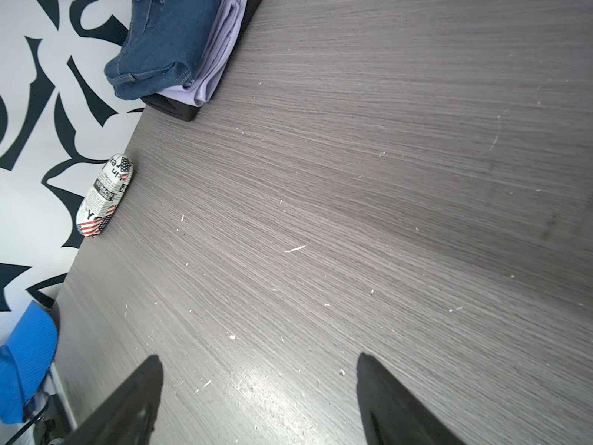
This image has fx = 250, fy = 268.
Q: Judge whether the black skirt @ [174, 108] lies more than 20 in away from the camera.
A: no
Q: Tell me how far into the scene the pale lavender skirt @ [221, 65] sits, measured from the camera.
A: 14.4 in
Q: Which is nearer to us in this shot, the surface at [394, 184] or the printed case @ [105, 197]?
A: the surface at [394, 184]
